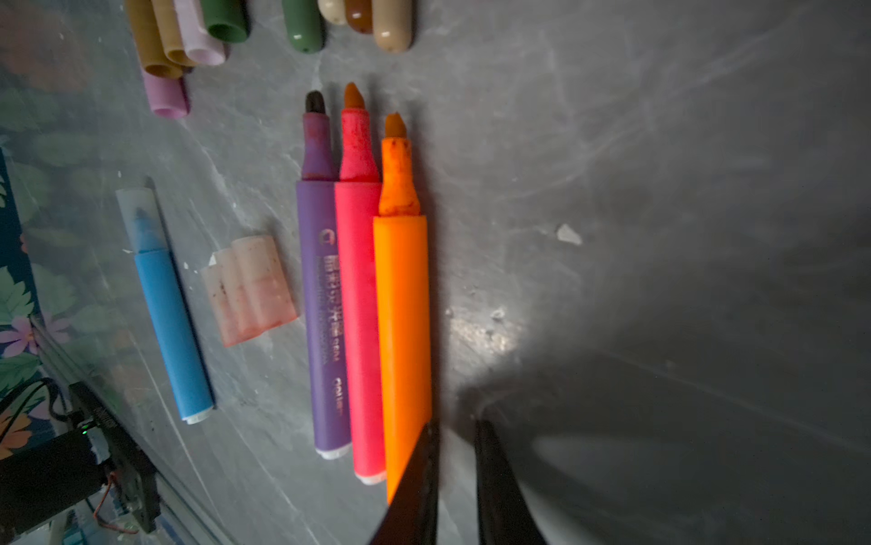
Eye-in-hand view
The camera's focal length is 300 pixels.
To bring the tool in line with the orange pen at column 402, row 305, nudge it left.
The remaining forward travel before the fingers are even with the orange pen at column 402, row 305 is one centimetre.
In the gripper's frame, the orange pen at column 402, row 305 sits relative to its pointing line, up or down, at four centimetres up.
